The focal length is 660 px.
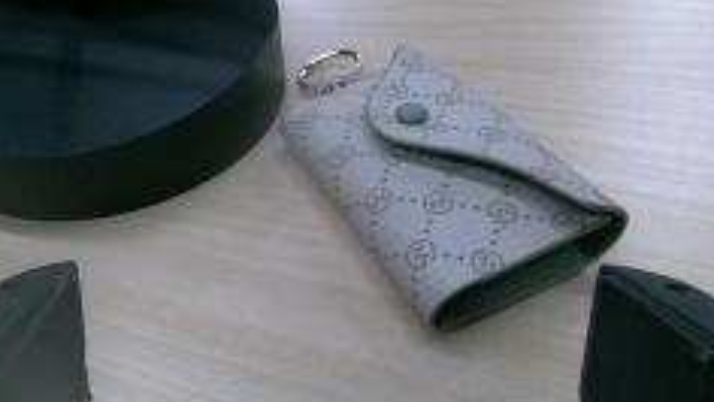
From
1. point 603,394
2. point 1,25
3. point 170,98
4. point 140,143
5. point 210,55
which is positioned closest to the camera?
point 603,394

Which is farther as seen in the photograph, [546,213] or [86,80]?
[86,80]

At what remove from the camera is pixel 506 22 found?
314 millimetres

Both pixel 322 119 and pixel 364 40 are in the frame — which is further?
pixel 364 40

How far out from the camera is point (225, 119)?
9.22 inches

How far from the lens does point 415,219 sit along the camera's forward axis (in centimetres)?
19.4

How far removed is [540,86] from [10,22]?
27.1 cm

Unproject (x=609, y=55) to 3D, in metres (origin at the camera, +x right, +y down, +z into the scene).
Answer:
(0.102, -0.059, 0.290)

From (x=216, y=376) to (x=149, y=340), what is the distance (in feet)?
0.084

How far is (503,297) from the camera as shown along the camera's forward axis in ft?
0.631

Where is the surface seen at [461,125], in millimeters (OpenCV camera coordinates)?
(32, -23, 216)

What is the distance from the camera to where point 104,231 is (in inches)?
8.77

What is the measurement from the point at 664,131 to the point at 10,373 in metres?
0.239

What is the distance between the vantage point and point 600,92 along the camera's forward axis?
0.891 feet

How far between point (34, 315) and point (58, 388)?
13 millimetres

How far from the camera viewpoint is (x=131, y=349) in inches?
7.30

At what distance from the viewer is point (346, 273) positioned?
0.205 metres

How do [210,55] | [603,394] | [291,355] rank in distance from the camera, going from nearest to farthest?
[603,394], [291,355], [210,55]

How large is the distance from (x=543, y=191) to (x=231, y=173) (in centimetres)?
11.0

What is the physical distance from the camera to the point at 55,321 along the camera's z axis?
82mm

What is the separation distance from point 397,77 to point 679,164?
99mm

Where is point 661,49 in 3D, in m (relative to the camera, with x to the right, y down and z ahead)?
(0.122, -0.061, 0.291)

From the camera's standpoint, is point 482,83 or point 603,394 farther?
point 482,83
